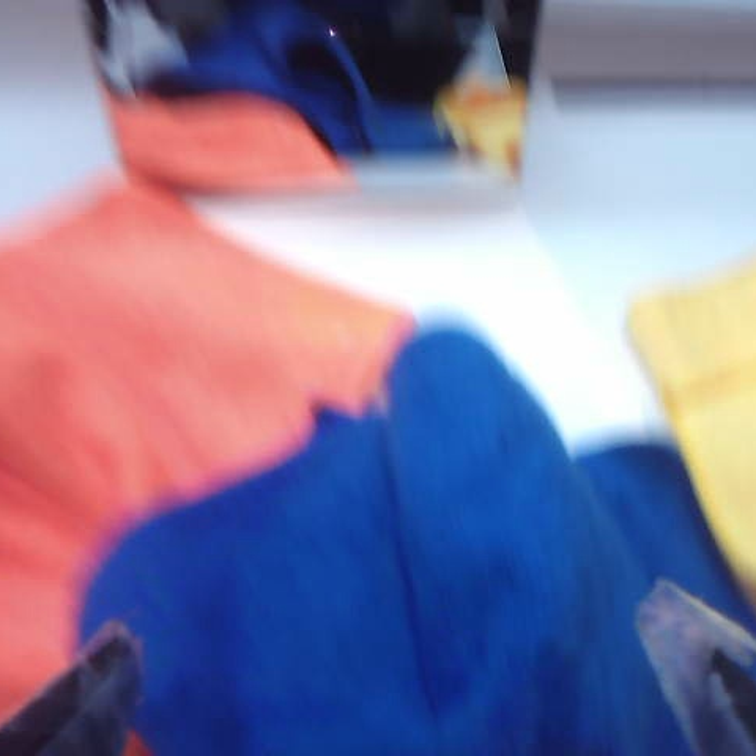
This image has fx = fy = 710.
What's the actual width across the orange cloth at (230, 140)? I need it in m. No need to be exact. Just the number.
0.04
